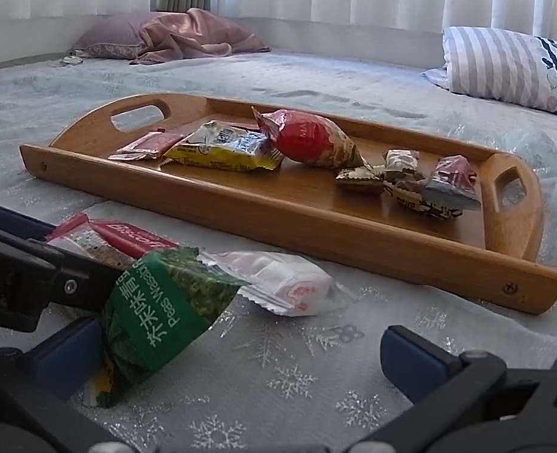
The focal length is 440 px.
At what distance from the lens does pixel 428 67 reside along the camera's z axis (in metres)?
1.55

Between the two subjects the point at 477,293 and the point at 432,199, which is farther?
the point at 432,199

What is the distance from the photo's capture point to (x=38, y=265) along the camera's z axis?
0.11 metres

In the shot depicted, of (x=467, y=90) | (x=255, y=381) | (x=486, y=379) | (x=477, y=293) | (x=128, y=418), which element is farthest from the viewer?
(x=467, y=90)

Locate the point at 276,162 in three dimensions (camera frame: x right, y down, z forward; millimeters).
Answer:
(-1, -48, 334)

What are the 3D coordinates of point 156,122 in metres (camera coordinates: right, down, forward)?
(-0.127, -0.109, 0.450)

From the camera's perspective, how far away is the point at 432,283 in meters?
0.21

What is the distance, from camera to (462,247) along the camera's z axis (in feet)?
0.68

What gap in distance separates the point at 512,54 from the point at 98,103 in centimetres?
105.5

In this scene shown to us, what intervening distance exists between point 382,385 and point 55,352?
11.0 centimetres

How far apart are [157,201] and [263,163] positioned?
87 mm

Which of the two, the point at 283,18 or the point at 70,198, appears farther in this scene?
the point at 283,18

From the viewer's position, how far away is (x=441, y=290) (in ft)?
0.70

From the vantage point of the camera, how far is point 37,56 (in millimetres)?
1196

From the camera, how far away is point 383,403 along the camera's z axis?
0.471ft

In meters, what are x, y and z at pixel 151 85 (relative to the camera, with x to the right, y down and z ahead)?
(-0.186, -0.210, 0.624)

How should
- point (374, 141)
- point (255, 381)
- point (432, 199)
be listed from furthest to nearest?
point (374, 141) > point (432, 199) > point (255, 381)

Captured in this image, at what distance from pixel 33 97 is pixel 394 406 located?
2.131ft

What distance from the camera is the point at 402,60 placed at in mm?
1569

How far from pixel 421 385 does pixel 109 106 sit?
1.182ft

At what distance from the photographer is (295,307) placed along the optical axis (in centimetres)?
18.1

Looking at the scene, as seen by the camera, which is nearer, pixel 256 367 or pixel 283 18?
pixel 256 367

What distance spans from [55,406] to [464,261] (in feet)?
0.62
